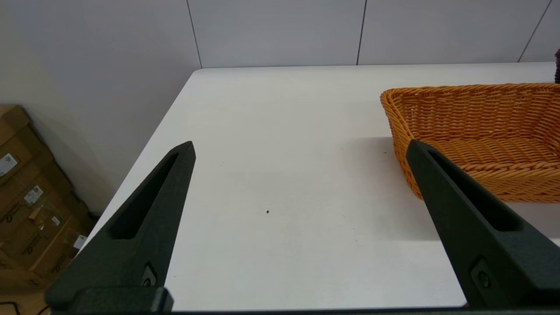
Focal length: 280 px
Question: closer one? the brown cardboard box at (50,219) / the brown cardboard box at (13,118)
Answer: The brown cardboard box at (13,118)

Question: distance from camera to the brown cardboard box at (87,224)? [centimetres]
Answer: Approx. 113.5 cm

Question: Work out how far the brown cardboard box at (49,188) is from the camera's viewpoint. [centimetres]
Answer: Approx. 93.4 cm

